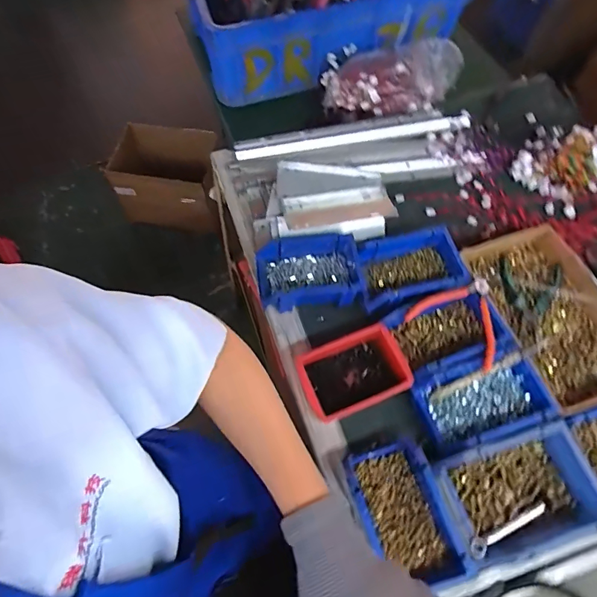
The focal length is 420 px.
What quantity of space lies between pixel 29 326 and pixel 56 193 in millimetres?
1842

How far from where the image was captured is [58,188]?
5.656ft

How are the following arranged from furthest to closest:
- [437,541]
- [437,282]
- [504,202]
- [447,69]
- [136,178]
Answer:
[136,178], [447,69], [504,202], [437,282], [437,541]

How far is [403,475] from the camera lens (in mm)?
591

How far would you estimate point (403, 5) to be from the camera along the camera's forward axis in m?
0.889

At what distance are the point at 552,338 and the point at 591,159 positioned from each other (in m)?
0.381

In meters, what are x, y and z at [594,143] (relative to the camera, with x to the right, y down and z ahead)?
(0.563, -0.298, 0.824)

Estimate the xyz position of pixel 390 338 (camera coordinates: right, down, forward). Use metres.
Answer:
(0.135, 0.058, 0.642)

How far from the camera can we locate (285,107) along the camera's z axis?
1011mm

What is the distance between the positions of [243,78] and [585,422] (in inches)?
34.88

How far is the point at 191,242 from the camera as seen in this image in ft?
5.053

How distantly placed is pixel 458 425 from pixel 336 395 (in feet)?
0.561

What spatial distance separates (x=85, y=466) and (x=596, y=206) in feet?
2.963

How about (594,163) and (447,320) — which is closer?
(447,320)

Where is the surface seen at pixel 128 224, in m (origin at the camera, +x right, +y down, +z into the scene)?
(-0.660, -0.287, 1.574)

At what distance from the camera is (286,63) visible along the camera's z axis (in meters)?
0.898

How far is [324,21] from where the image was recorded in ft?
2.777

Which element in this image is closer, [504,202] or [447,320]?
[447,320]

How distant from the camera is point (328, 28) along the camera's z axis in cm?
86.4

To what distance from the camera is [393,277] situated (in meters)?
0.713

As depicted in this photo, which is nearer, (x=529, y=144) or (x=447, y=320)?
(x=447, y=320)

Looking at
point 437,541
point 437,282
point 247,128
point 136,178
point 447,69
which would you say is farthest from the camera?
point 136,178

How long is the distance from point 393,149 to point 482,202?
0.196 m
